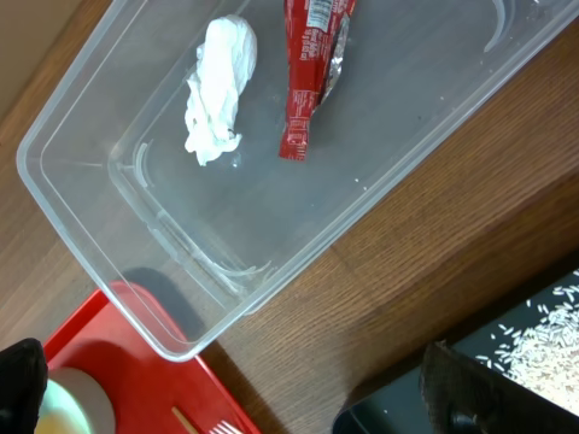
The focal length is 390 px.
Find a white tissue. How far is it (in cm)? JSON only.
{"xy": [227, 53], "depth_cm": 27.3}
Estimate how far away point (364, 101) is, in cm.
27.9
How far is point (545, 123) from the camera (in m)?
0.245
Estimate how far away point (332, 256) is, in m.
0.299
